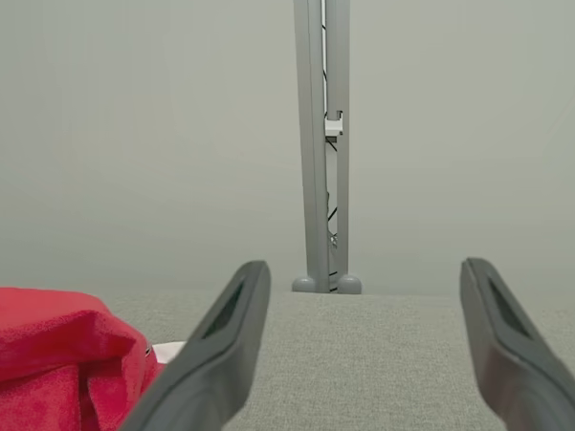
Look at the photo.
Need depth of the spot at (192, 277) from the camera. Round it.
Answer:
About 79 cm.
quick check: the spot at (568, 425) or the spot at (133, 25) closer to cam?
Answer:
The spot at (568, 425).
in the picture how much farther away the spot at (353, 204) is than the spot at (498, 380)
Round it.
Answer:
About 64 cm.
